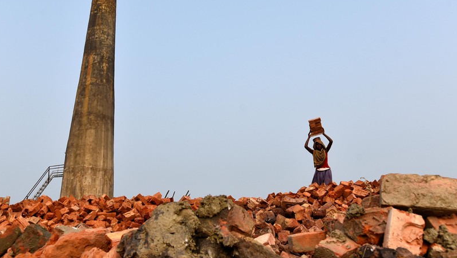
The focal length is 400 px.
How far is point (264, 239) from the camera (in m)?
4.125
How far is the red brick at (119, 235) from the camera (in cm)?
372.5
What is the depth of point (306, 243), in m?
4.094
